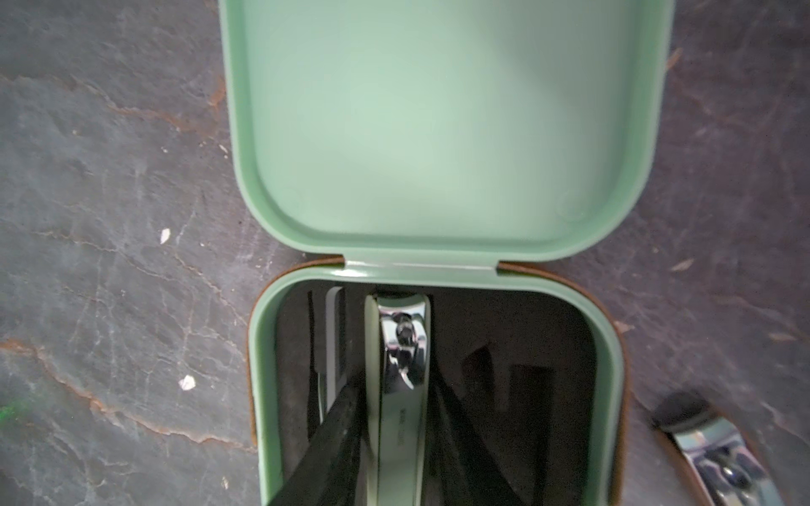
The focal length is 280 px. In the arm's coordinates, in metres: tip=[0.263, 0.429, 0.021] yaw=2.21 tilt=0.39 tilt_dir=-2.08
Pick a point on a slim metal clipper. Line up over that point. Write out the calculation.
Slim metal clipper: at (401, 416)
Where the gripper would land: (400, 408)
Offset right in the picture ~ 0.002 m
Offset up in the picture ~ 0.005 m, after correcting for the viewing angle (in raw pixels, the point is below the landing spot)
Picture right, in the arm's axes = (cos(yaw), sin(yaw)) = (cos(2.21), sin(2.21)) = (-0.597, 0.803)
Picture up, in the arm's axes = (-sin(yaw), cos(yaw)) = (-0.803, -0.597)
Move = offset right * picture right + offset up * picture up = 0.002 * (-0.597, 0.803) + 0.005 * (-0.803, -0.597) = (-0.005, -0.001) m
Goal = tip + move = (0.263, 0.429) + (-0.005, -0.001) = (0.258, 0.428) m
Length of the move = sqrt((-0.005)**2 + (-0.001)**2) = 0.005 m
Lined up before the move (within 0.02 m)? 0.005 < 0.02, so yes
